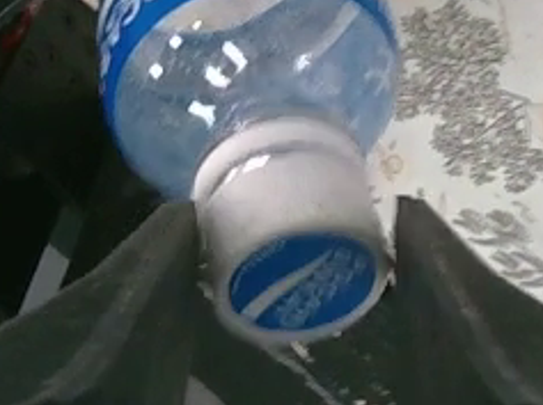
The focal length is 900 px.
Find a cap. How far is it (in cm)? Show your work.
Location: (282, 191)
Edge pixels: (269, 123), (313, 340)
Span in pixels = √((313 - 269)² + (340 - 123)²) = 221 px
Real span ≈ 3.7 cm
Distance = focal length × real span / span in pixels = 900 × 3.7 / 221 = 15.1 cm
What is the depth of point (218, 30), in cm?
16.9
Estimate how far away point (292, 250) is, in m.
0.139
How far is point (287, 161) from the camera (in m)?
0.148
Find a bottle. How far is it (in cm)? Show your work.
Location: (246, 35)
Edge pixels: (99, 34), (395, 34)
Span in pixels = 395 - 99 = 296 px
Real span ≈ 6.0 cm
Distance = focal length × real span / span in pixels = 900 × 6.0 / 296 = 18.2 cm
